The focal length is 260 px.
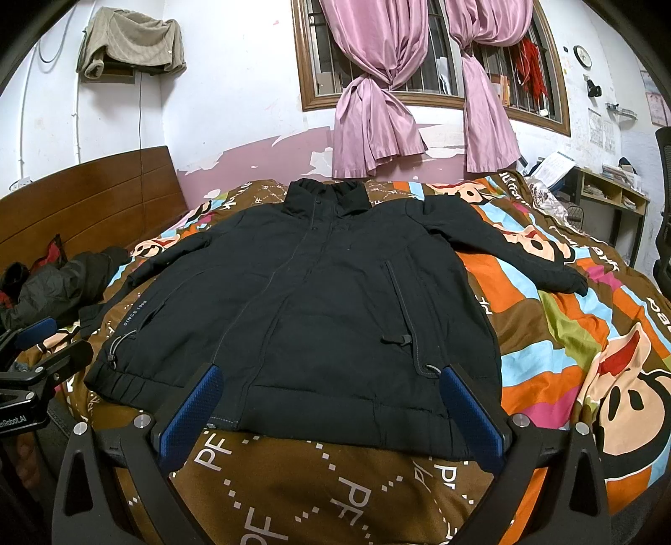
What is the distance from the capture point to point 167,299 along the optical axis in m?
0.312

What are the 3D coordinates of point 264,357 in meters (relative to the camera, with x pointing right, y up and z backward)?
(-0.059, -0.058, -0.216)

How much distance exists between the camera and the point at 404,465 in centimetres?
15.3

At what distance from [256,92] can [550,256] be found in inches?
60.64

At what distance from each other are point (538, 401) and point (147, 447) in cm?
32.8

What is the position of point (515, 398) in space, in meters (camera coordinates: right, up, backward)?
(0.214, -0.125, -0.224)

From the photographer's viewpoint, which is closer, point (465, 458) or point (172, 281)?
point (465, 458)

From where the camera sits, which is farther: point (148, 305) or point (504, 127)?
point (504, 127)

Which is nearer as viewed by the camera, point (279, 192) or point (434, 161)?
point (279, 192)

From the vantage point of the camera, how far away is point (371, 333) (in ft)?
0.817

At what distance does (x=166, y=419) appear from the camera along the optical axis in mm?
64

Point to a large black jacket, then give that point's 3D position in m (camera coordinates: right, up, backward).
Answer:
[336,302], at (0.005, -0.011, -0.275)

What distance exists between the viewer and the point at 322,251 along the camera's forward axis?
48.2 cm

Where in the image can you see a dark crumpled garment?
(63, 285)

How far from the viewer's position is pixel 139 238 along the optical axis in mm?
994

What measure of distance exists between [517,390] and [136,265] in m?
0.945

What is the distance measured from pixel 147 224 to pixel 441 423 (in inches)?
56.43

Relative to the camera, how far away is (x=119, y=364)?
0.233 meters

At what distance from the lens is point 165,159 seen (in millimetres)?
1148
